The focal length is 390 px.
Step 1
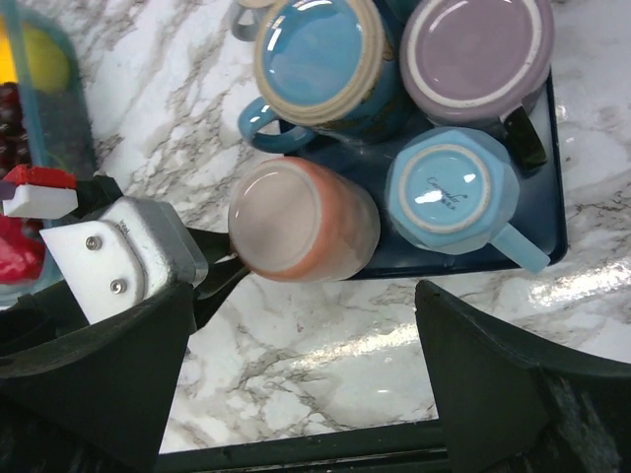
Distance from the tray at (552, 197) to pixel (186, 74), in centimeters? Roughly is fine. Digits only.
36
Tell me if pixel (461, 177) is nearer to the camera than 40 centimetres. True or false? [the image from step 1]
true
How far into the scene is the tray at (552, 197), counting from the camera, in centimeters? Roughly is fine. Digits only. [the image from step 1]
28
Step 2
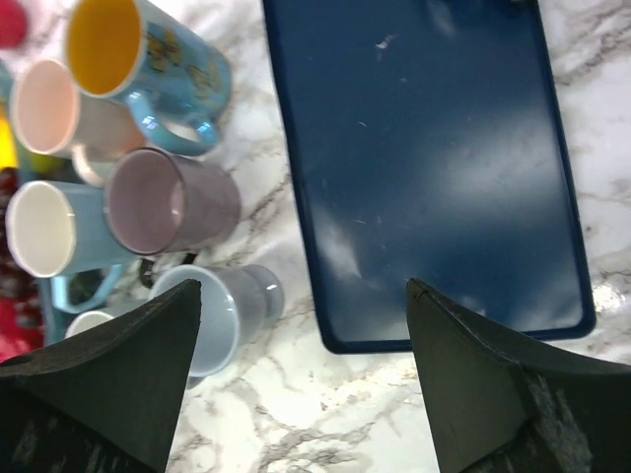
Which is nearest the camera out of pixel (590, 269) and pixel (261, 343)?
pixel (590, 269)
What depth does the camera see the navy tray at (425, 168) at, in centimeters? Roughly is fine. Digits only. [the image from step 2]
32
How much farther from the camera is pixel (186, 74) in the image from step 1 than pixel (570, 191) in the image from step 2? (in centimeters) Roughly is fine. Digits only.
12
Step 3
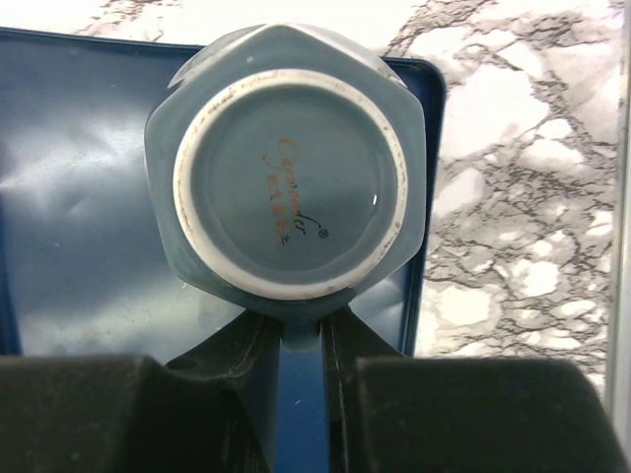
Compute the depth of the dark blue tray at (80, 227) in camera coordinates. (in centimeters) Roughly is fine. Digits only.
19
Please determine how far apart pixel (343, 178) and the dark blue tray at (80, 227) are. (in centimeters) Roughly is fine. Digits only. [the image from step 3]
16
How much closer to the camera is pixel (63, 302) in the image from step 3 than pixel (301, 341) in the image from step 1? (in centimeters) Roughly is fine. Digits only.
19
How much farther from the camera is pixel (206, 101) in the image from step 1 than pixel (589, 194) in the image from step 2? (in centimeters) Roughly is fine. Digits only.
12
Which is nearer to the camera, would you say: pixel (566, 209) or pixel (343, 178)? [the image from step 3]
pixel (343, 178)
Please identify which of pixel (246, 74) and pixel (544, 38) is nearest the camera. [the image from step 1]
pixel (544, 38)
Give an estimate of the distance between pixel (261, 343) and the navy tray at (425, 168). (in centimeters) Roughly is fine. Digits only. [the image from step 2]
23
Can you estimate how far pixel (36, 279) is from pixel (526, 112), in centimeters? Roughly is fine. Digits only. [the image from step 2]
48
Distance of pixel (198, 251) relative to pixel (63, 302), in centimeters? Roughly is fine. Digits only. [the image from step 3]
15
